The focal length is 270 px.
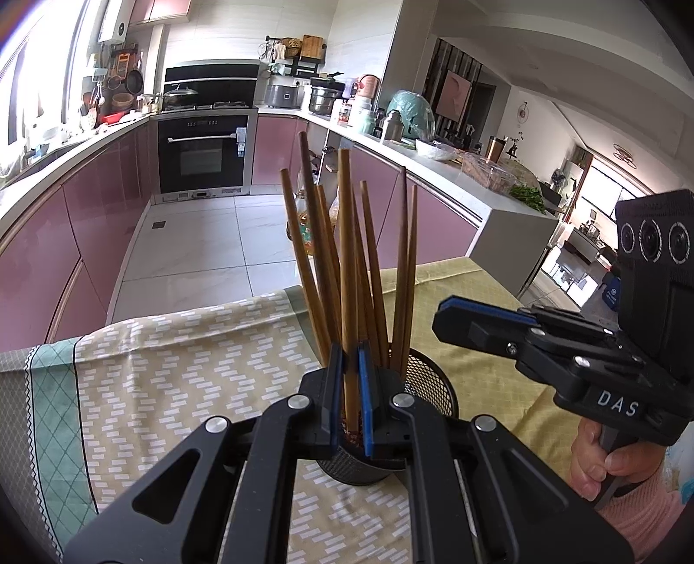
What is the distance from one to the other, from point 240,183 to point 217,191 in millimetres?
214

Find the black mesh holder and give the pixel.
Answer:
(434, 386)

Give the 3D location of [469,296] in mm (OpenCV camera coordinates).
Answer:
(199, 25, 409)

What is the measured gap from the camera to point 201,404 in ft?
0.646

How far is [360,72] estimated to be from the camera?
1519mm

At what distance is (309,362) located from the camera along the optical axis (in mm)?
262

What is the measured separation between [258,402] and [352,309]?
0.164 m

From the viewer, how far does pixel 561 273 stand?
130.82 inches

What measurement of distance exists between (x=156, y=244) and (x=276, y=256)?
2.802 feet

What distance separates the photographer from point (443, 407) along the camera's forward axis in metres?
0.158

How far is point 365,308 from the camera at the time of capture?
0.158 m

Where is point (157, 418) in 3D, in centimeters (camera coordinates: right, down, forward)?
(-17.0, 12.2, 16.9)

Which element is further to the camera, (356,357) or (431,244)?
(431,244)

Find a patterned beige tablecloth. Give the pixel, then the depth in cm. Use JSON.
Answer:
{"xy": [174, 369], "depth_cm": 21.0}

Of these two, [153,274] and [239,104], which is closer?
[153,274]

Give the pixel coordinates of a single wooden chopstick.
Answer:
(347, 260)

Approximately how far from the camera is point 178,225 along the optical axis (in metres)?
1.635

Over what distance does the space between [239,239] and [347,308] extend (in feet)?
5.679

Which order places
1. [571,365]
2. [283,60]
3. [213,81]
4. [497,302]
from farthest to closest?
1. [283,60]
2. [213,81]
3. [497,302]
4. [571,365]

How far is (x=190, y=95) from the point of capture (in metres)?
1.511
